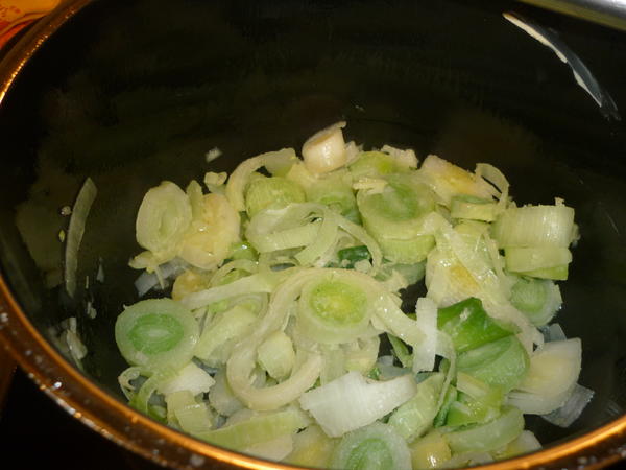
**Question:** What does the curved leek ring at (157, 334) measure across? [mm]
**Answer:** My estimate is 27 millimetres.

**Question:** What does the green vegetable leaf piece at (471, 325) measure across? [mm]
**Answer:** My estimate is 18 millimetres.

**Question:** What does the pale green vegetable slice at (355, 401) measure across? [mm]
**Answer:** My estimate is 18 millimetres.

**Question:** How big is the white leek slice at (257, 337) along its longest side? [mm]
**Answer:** About 46 millimetres.

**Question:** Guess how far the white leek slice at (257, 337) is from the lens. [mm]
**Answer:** 341 millimetres.

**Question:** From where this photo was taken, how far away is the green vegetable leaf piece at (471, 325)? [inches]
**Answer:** It's roughly 13.6 inches from the lens.

